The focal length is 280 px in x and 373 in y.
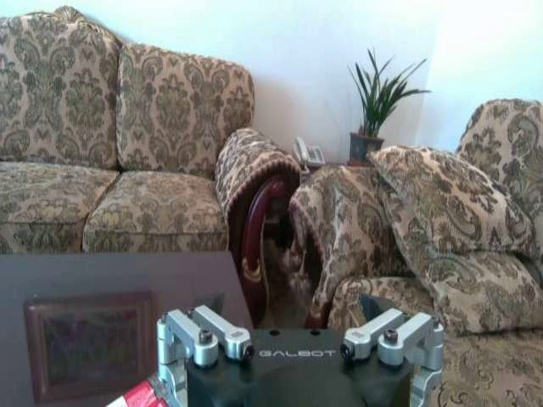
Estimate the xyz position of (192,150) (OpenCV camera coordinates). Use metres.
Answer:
(-0.458, -0.243, 1.564)

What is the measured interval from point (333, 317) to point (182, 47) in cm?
155.7

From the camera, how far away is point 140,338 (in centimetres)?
48.8

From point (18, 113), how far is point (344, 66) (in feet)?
6.54

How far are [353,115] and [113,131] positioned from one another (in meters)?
1.69

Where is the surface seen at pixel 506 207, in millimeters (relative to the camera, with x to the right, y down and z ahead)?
(731, 0, 854)

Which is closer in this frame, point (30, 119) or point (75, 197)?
point (75, 197)

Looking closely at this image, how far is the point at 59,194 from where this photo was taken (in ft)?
3.44

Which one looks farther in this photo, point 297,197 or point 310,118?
point 310,118

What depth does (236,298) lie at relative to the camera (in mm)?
616

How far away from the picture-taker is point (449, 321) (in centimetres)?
68.8

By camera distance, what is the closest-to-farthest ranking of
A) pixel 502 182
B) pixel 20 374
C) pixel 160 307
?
pixel 20 374, pixel 160 307, pixel 502 182

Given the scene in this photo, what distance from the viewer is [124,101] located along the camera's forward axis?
1.46 metres

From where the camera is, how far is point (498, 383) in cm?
57.7

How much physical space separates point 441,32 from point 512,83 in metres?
0.69

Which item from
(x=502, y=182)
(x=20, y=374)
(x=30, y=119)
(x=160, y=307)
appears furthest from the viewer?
(x=30, y=119)

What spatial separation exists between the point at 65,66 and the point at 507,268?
1934 millimetres

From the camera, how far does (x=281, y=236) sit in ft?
4.13

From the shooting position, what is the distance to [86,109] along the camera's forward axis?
1.42 metres

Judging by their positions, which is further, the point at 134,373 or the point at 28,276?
the point at 28,276

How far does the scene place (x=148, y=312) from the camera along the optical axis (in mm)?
546

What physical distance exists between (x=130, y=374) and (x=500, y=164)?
126.6 centimetres

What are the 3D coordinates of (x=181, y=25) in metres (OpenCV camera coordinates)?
(-0.573, -0.863, 1.730)
